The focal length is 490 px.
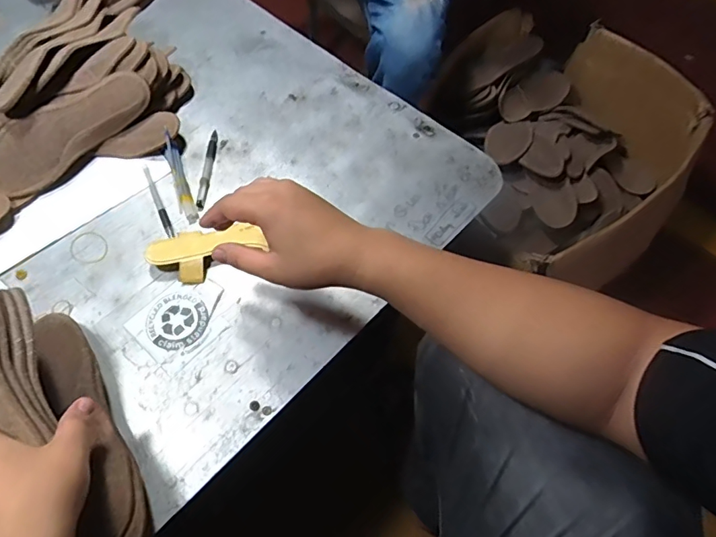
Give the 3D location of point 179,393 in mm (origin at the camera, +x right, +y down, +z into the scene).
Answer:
(-196, 137, 526)

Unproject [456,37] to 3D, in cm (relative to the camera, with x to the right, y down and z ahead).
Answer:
(24.3, -57.3, 122.3)

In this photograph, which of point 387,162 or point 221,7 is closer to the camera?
point 387,162

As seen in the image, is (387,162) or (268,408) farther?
(387,162)

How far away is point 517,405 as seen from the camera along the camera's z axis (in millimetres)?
459

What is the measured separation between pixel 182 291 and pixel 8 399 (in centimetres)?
22.1

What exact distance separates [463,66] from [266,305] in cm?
74.6

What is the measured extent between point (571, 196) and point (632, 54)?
36.4 cm

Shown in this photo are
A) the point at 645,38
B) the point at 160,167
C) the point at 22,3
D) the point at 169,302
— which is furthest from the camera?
the point at 645,38

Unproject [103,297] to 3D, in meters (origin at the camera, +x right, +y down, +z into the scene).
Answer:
(-0.307, 0.034, 0.574)

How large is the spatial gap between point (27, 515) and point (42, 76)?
1.750ft

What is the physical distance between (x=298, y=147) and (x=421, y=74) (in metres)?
0.256

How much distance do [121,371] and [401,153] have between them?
461mm

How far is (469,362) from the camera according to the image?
17.35 inches

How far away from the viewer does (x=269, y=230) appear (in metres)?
0.430

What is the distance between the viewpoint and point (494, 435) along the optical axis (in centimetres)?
47.0

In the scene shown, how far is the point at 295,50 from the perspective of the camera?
31.28 inches

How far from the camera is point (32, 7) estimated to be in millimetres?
830

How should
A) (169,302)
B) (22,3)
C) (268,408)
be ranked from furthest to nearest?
1. (22,3)
2. (169,302)
3. (268,408)

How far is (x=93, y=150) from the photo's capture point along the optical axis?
0.655m

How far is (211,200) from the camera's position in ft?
2.130

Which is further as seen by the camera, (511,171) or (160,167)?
(511,171)

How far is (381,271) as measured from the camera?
0.431 meters
